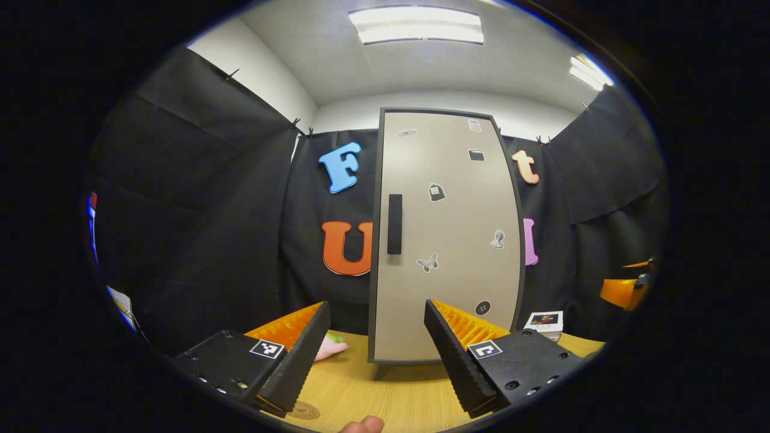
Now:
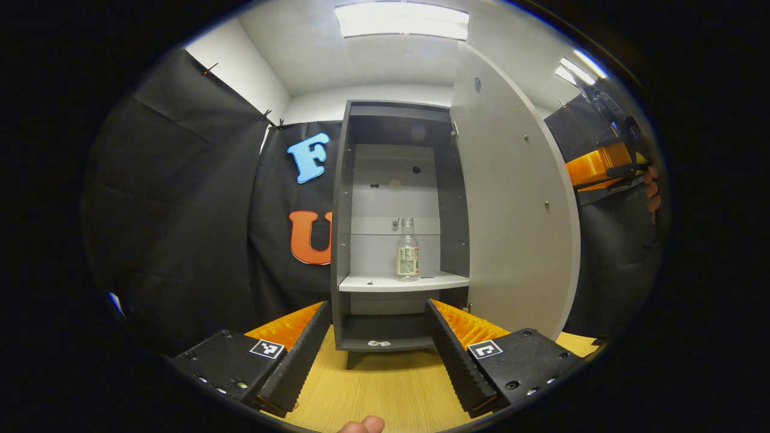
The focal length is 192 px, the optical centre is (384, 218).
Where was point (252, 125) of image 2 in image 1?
[282, 133]
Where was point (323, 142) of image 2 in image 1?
[355, 152]
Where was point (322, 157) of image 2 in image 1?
[355, 167]
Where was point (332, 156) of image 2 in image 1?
[367, 165]
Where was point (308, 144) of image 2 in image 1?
[339, 153]
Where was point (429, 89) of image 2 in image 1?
[455, 96]
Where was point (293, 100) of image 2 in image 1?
[321, 108]
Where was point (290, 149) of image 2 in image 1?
[321, 158]
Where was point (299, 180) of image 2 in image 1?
[332, 190]
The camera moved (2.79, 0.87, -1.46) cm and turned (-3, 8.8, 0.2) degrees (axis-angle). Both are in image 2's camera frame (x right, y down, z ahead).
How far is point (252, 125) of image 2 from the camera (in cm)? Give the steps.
In image 1: (282, 133)
Lens distortion: too large to triangulate
Estimated depth ≈ 77.3 cm
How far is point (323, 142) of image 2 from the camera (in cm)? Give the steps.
In image 1: (355, 152)
Lens distortion: too large to triangulate
Estimated depth ≈ 100.0 cm
